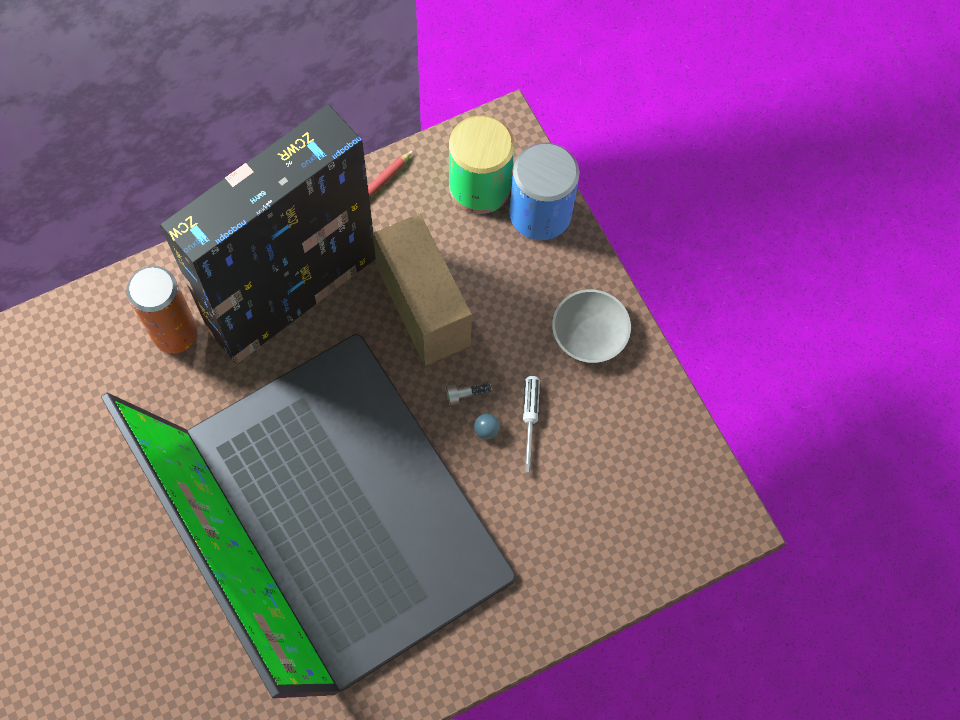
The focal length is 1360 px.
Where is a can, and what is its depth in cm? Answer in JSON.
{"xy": [162, 309], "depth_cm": 142.9}
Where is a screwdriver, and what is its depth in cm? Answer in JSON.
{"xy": [530, 412], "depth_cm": 151.6}
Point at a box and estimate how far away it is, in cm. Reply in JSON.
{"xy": [276, 233], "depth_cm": 135.7}
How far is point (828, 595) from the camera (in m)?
2.32
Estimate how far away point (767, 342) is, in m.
2.48
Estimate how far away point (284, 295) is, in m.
1.49
